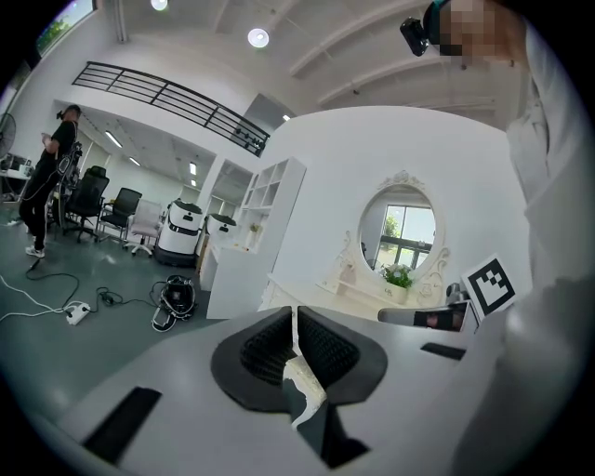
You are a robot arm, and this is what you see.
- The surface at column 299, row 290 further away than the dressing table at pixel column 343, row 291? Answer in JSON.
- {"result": false}
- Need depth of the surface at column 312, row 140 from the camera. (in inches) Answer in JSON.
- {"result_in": 65.1}
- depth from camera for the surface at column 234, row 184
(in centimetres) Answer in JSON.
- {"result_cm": 403.7}
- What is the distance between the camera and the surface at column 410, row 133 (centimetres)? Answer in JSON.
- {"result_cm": 72.1}
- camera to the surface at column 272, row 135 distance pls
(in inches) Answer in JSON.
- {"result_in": 125.6}
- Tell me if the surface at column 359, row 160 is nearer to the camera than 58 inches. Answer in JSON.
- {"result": true}
